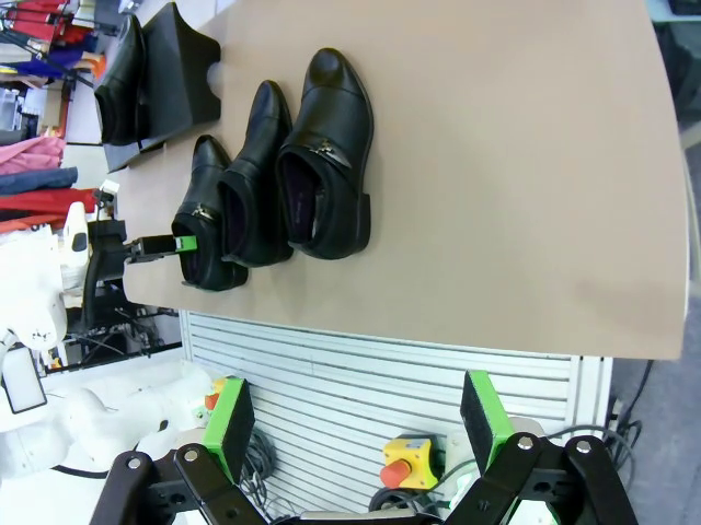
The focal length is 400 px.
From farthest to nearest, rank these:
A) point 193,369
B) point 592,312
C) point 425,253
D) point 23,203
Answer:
point 23,203
point 193,369
point 425,253
point 592,312

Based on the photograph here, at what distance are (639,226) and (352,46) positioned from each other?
0.404m

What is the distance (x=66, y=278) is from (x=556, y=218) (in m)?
0.626

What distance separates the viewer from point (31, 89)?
4154 millimetres

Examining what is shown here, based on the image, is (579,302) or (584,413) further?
(584,413)

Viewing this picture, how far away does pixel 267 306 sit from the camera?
0.616m

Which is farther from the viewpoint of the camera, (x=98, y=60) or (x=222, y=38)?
(x=98, y=60)

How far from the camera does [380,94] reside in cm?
45.1

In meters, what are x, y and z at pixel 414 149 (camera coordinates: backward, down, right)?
(-0.435, -0.137, 0.074)

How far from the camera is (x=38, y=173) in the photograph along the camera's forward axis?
1481 millimetres

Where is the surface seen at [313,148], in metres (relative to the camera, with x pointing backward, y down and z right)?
(-0.415, -0.131, -0.039)

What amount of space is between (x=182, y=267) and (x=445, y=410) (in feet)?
1.577

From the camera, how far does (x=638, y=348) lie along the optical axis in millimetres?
307

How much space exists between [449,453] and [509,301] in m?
0.323

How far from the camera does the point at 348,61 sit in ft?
1.548

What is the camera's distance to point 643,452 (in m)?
0.946

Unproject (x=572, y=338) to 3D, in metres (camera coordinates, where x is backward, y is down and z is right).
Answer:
(-0.350, 0.068, 0.222)

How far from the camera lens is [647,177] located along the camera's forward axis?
0.287 m

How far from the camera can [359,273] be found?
50.1cm

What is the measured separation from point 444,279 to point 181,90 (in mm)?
531

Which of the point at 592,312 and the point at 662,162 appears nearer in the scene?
the point at 662,162

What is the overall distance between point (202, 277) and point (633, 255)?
0.572m

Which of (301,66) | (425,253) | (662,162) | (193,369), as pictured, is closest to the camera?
(662,162)
